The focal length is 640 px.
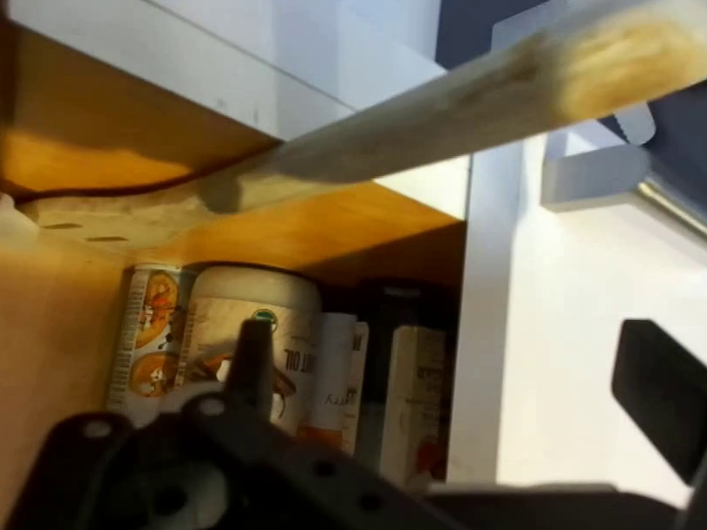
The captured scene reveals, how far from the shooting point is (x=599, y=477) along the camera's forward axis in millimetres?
235

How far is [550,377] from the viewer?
0.22m

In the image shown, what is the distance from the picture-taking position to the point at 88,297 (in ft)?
1.27

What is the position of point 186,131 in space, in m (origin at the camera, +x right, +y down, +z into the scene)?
(-0.046, -0.037, 0.173)

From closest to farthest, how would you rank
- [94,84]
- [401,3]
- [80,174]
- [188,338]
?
1. [94,84]
2. [80,174]
3. [188,338]
4. [401,3]

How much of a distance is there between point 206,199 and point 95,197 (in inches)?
2.20

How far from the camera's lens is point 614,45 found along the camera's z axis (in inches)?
4.41

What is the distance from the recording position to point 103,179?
21.5 cm

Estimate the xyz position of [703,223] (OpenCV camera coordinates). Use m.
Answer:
(0.124, -0.015, 0.233)

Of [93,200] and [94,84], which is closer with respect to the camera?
[94,84]

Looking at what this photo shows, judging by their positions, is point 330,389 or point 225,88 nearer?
point 225,88

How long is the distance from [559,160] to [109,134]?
145 millimetres

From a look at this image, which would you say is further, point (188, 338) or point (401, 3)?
point (401, 3)

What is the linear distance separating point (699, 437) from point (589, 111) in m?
0.07

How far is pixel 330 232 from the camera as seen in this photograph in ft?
0.84

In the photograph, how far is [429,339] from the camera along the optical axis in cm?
32.6

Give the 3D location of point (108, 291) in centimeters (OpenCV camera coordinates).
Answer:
(-15.7, 1.7, 39.8)

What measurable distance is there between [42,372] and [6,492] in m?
0.07

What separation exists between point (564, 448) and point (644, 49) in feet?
0.49

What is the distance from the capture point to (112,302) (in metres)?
0.40

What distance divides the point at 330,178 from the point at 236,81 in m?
0.04

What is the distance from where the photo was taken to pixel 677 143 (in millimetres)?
496

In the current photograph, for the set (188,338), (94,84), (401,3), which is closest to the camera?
(94,84)
